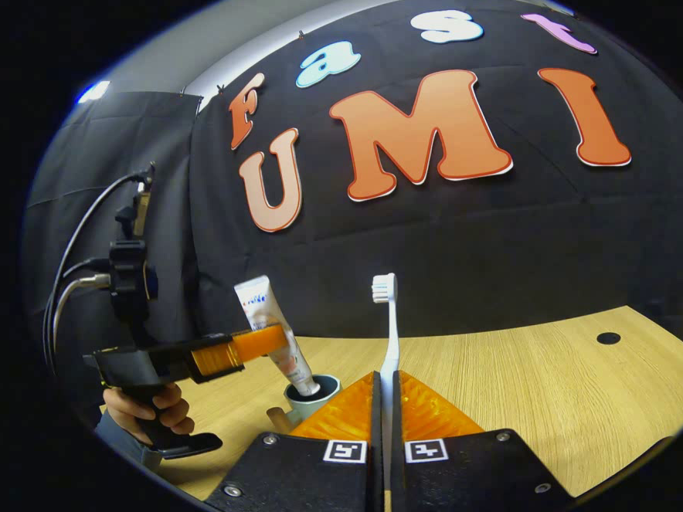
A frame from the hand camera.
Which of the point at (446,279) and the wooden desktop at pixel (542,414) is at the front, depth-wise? Going with the wooden desktop at pixel (542,414).
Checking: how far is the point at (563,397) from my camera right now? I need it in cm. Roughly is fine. I'd estimate 18 cm.
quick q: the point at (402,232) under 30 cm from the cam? No.
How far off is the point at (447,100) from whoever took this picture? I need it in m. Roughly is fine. Approximately 0.39 m.
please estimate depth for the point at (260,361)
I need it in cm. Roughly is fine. Close to 59 cm.
